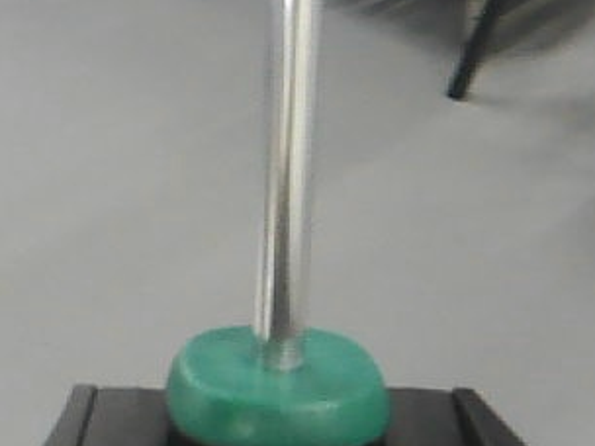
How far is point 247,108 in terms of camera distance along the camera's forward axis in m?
2.330

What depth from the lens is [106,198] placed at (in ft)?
6.758

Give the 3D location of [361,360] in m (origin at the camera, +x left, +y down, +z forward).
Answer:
(-0.008, 0.017, 0.117)

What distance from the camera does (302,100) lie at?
100mm

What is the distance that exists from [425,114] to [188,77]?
0.615 metres

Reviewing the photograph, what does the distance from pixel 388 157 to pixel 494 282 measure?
44.7 cm

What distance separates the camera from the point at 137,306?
1801 millimetres

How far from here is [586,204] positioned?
2.001 m

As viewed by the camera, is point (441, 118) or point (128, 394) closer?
point (128, 394)

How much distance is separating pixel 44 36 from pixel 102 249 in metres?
0.971

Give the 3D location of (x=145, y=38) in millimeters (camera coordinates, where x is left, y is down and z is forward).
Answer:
(414, -506, 2626)

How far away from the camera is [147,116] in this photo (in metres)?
2.310

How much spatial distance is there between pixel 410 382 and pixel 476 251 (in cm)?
36.6

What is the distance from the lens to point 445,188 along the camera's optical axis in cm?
205.6

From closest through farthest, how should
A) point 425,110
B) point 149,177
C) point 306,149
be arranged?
point 306,149 < point 149,177 < point 425,110

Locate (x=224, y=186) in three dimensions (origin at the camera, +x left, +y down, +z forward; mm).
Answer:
(159, -79, 2087)

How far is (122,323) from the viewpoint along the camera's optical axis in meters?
1.766

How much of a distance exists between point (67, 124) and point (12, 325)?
26.71 inches

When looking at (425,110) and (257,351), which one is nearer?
(257,351)

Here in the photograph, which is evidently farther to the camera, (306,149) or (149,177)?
(149,177)

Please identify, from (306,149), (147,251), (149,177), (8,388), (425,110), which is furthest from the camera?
(425,110)

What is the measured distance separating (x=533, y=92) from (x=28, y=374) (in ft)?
4.450

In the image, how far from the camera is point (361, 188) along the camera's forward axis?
2064mm
